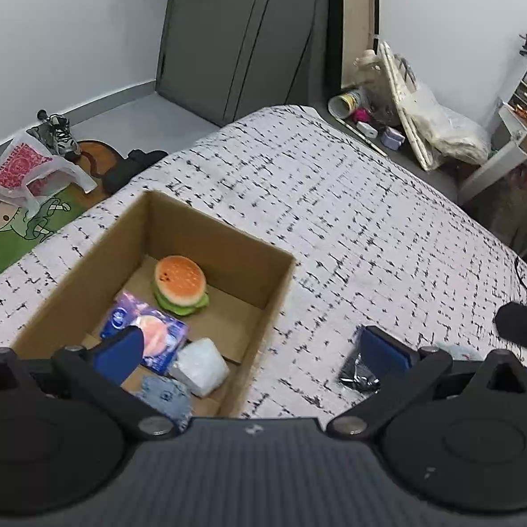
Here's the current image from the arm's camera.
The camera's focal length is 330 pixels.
### I'm wondering whether the white wrapped soft pack is less wide than 23 mm.
nope

### Which of the white cover and the grey wardrobe is the camera farther from?
the grey wardrobe

